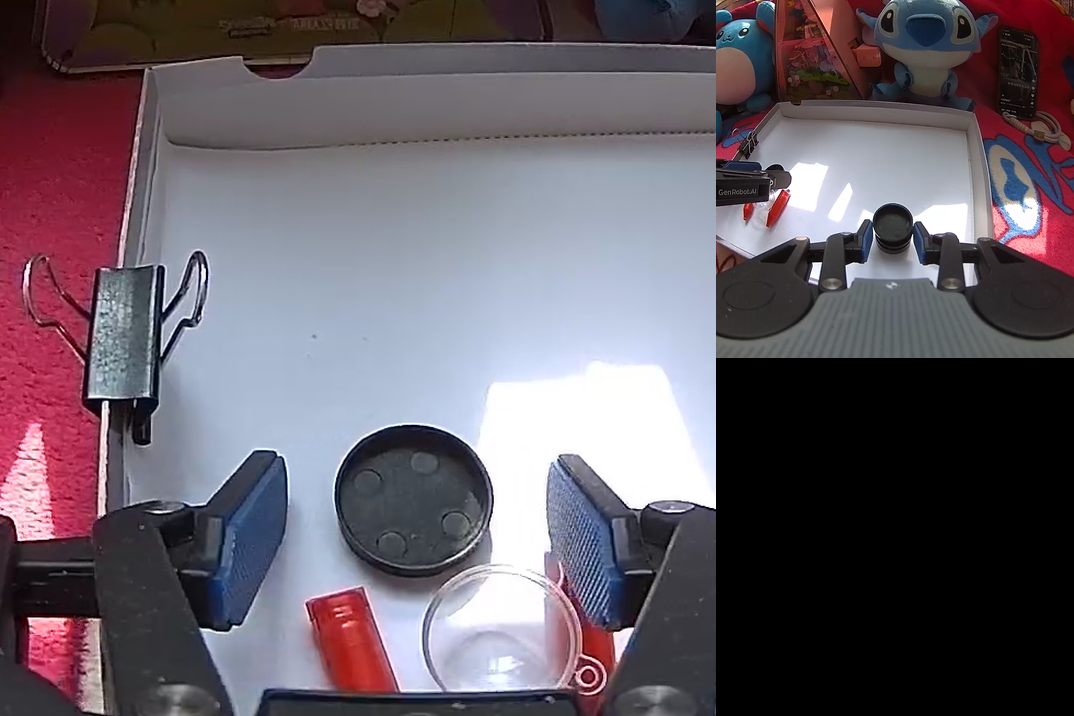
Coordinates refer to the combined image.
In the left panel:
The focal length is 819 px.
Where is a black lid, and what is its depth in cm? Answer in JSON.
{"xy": [412, 513], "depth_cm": 16.8}
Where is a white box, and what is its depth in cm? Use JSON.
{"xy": [646, 98], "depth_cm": 24.9}
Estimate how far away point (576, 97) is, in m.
0.245
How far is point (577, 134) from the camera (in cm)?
25.5
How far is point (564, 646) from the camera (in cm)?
15.0
